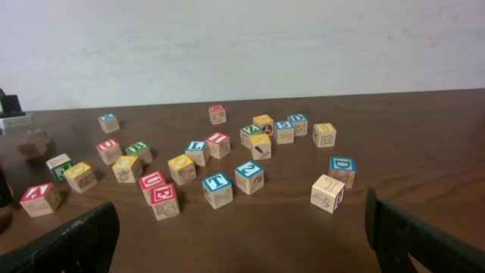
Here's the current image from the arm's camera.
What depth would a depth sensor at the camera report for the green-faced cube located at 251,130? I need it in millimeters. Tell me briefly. The camera is 429mm from the green-faced cube located at 251,130.
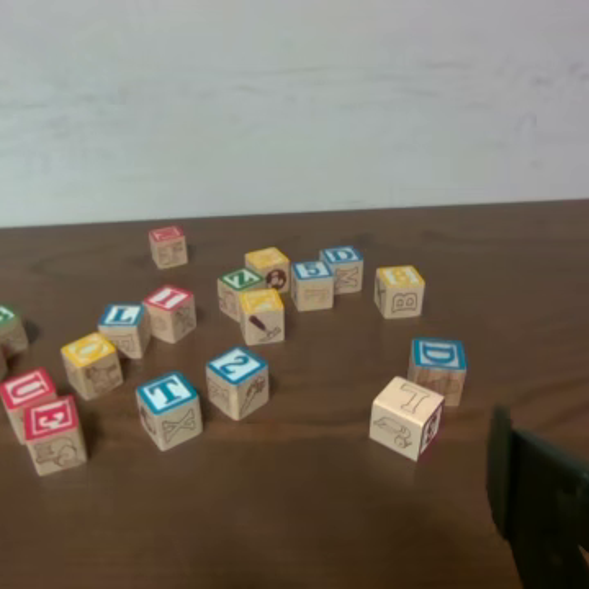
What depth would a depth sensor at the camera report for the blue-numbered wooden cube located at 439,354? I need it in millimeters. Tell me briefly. The camera is 335mm from the blue-numbered wooden cube located at 439,354.
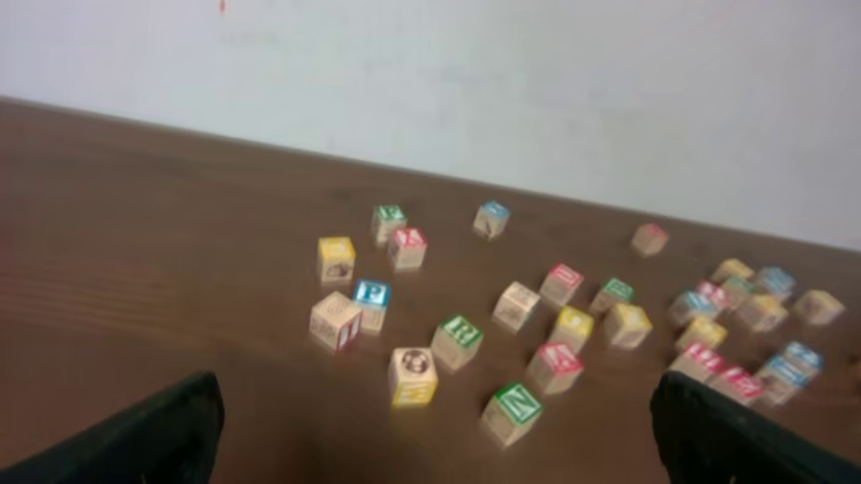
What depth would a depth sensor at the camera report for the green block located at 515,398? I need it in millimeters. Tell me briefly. The camera is 327mm from the green block located at 515,398.
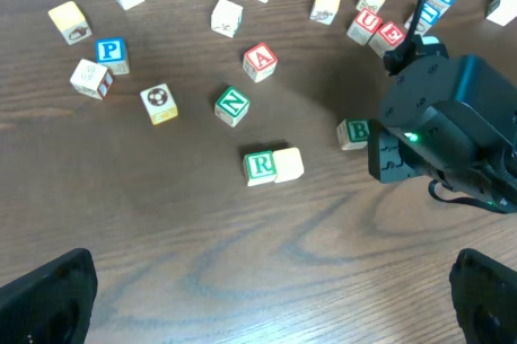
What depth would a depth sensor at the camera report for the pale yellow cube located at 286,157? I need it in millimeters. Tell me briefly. The camera is 402mm from the pale yellow cube located at 286,157.
